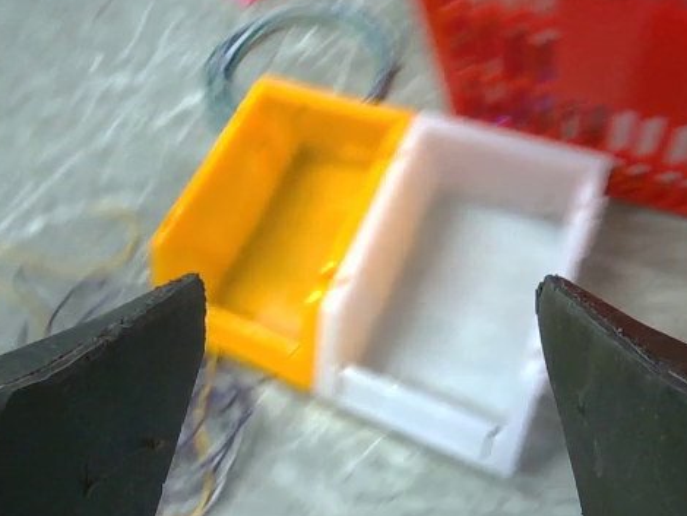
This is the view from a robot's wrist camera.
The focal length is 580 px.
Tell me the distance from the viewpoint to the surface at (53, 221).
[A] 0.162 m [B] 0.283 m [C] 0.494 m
C

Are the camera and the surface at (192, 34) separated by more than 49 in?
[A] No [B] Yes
A

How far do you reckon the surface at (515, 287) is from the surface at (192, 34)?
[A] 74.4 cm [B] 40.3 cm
B

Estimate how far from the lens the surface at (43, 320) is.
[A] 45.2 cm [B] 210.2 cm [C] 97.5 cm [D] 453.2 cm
A

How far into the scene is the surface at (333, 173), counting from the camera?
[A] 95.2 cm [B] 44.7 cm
B

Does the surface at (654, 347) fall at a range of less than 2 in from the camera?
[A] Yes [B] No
B

